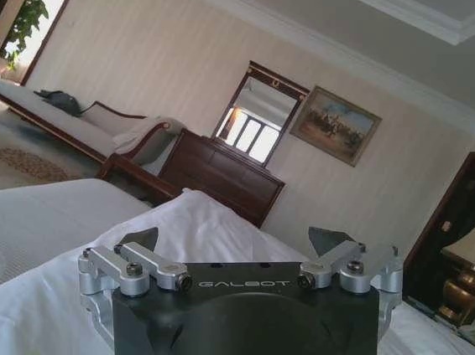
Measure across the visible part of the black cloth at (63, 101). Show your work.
Real span ≈ 45.4 cm
Edges: (42, 90), (80, 110)
Span in pixels = √((80 − 42)² + (110 − 90)²) = 43 px
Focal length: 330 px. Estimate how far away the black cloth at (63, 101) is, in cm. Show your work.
Depth = focal length × real span / span in pixels = 330 × 45.4 / 43 = 348.4 cm
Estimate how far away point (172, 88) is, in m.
3.828
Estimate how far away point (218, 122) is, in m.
3.740
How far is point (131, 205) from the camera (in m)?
1.622
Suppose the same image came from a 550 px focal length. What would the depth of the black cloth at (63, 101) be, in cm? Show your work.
Depth = focal length × real span / span in pixels = 550 × 45.4 / 43 = 580.7 cm
